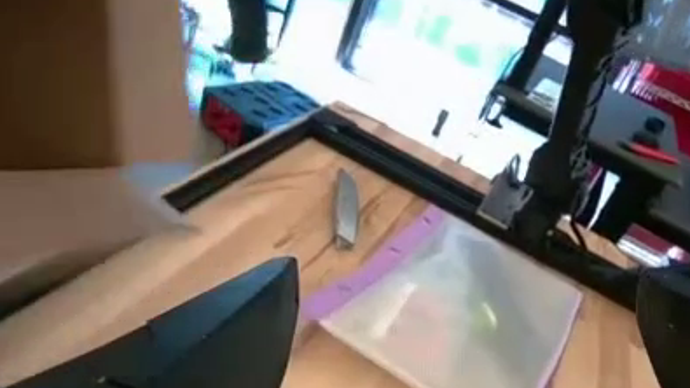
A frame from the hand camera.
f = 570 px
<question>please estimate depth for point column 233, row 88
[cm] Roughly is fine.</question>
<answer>272 cm</answer>
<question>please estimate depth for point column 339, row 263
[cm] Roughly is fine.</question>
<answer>64 cm</answer>
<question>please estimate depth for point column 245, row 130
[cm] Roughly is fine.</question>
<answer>252 cm</answer>
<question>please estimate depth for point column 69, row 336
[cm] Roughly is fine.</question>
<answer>47 cm</answer>
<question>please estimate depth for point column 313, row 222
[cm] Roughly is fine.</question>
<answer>69 cm</answer>
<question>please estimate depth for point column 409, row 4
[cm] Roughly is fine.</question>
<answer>307 cm</answer>
